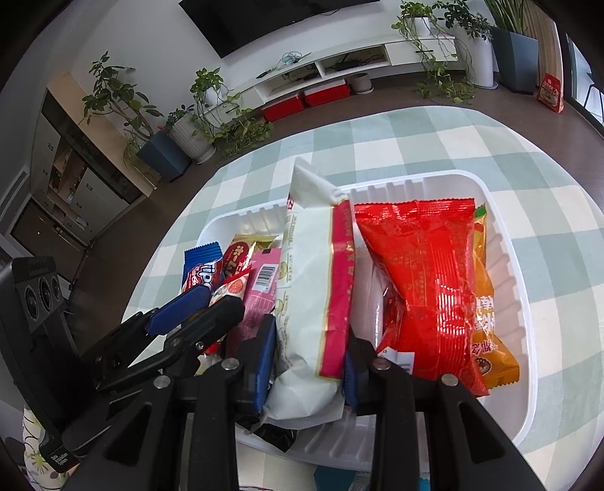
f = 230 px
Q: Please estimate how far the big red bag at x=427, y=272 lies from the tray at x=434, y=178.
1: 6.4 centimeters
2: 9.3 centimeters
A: 2
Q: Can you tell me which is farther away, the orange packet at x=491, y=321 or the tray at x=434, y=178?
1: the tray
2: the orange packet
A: 1
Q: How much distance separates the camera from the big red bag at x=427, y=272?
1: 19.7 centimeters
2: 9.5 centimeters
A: 2
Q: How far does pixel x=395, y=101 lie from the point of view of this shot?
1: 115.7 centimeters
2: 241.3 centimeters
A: 1
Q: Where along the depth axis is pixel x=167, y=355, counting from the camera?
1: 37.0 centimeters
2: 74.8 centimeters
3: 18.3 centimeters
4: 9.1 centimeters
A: 4
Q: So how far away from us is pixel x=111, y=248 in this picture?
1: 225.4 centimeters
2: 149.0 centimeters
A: 1
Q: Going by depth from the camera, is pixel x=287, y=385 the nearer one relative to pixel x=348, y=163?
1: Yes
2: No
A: 1
